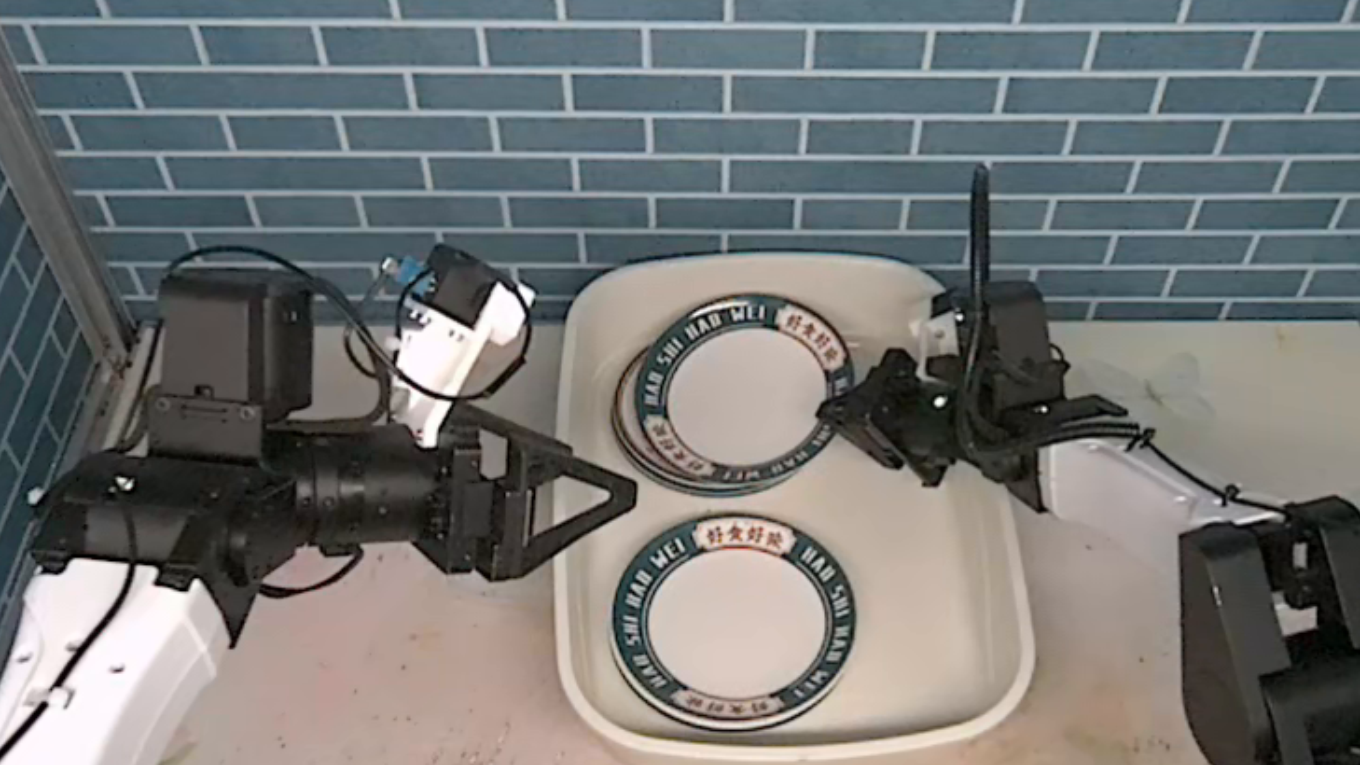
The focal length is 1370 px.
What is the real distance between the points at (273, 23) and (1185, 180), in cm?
74.1
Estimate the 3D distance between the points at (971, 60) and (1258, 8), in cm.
21.3
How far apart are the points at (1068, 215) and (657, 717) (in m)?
0.556
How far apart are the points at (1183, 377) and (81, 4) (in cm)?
94.5
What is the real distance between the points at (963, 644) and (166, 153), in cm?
75.4
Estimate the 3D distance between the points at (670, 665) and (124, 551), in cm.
51.8
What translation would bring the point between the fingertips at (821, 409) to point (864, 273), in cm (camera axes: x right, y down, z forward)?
4.0, -11.6, 4.9
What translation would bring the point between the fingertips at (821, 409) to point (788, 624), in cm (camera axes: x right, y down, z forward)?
-3.2, 16.2, -8.8
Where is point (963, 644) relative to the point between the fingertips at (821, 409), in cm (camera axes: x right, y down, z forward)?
9.9, 17.7, -8.5
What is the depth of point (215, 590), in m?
0.529
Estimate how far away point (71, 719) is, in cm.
47.3
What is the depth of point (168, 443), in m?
0.586
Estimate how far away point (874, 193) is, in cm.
115.7
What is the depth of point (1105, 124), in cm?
110.8
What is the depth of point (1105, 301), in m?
1.263
